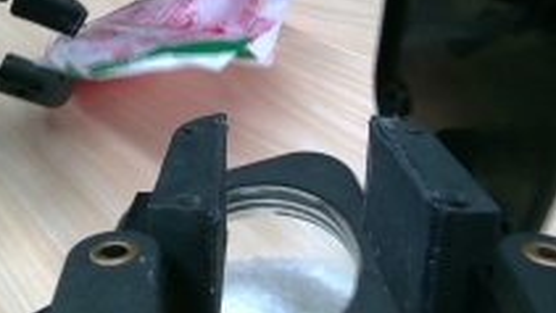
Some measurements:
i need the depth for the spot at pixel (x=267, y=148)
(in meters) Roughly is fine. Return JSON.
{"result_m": 0.31}
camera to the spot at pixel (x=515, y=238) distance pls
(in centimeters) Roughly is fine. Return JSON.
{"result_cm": 7}
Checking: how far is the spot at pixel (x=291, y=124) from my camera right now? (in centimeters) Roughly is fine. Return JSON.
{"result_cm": 32}
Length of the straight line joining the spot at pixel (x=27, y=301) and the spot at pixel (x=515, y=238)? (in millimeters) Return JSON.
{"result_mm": 235}
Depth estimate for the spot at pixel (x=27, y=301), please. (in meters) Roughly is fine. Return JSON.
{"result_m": 0.25}
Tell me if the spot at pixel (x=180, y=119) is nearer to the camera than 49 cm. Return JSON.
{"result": true}
